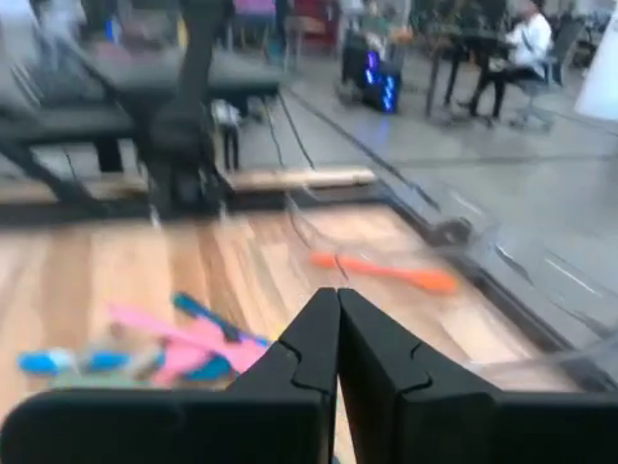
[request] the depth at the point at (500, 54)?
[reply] 15.9 ft
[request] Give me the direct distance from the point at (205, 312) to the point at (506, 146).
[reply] 14.7 ft
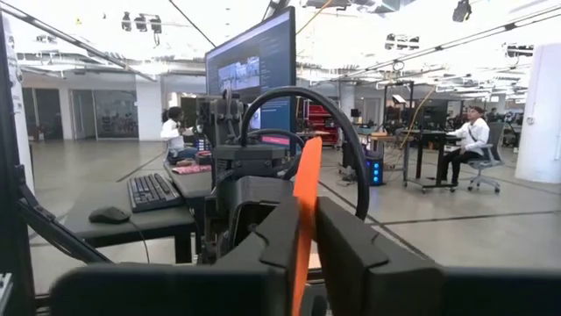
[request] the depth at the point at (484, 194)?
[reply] 14.7 ft
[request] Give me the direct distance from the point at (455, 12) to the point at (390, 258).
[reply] 18.5 ft
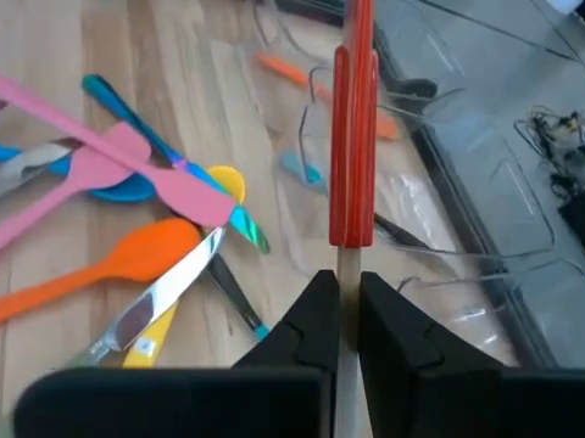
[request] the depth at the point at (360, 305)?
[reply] 0.3 ft
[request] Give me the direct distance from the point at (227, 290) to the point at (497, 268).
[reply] 1.1 ft
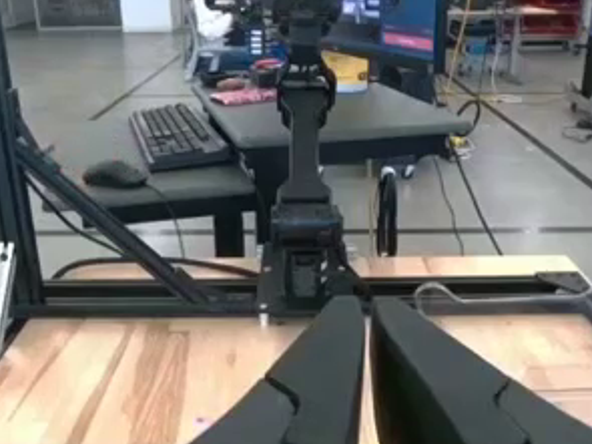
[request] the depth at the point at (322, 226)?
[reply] 2.6 ft
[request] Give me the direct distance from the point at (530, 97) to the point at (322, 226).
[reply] 17.7 ft
